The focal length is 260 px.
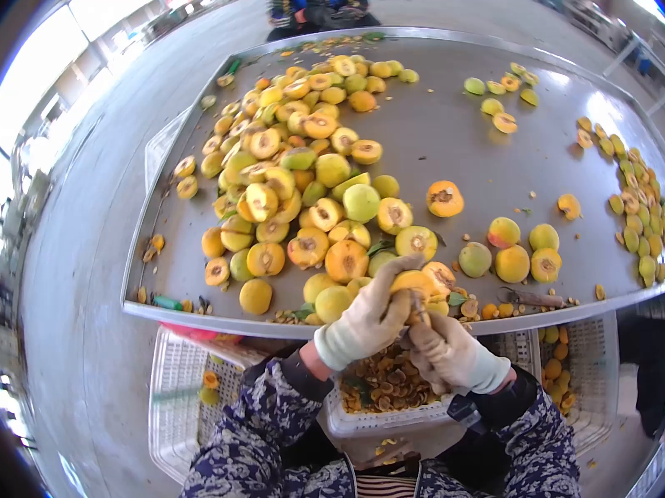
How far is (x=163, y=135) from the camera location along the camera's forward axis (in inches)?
41.55

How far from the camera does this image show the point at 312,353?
290 mm

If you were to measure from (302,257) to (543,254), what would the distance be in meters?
0.44

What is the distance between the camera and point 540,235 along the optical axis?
1.206 feet

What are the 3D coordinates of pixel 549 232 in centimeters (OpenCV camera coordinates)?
(41.7, -3.5, 36.0)

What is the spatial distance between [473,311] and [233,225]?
0.45 m

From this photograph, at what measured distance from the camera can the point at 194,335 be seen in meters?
0.54

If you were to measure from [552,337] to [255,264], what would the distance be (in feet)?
3.11

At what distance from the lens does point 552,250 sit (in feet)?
1.12

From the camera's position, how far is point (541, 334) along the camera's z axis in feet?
2.04

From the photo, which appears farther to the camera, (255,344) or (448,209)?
(255,344)

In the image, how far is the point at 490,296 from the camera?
37.0 cm

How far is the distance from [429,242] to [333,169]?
0.660 ft

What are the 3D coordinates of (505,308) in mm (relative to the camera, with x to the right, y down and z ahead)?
(298, 104, 359)

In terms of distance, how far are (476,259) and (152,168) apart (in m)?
1.32

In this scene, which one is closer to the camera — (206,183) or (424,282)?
(424,282)

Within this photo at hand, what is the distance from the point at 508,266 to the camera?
350 mm

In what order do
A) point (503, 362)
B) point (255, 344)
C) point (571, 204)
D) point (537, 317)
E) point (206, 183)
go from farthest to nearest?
1. point (255, 344)
2. point (206, 183)
3. point (571, 204)
4. point (537, 317)
5. point (503, 362)

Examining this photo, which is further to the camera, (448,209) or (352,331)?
(448,209)

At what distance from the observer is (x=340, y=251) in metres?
0.41

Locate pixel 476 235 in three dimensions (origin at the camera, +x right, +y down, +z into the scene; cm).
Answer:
(26.3, -2.6, 41.6)

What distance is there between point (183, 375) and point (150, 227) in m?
0.50

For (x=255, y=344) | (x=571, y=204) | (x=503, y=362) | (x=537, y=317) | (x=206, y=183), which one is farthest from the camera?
(x=255, y=344)
